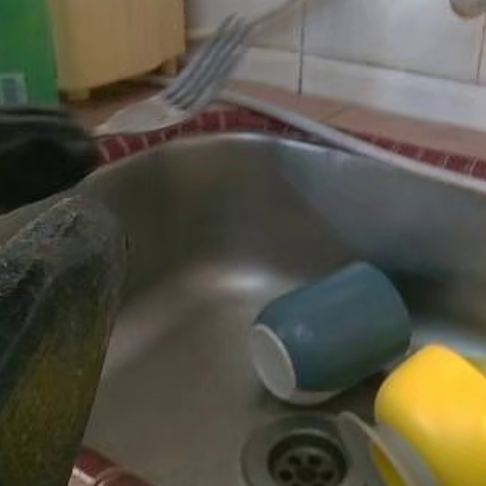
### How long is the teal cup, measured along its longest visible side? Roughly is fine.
About 11 cm

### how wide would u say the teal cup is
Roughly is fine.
About 7 cm

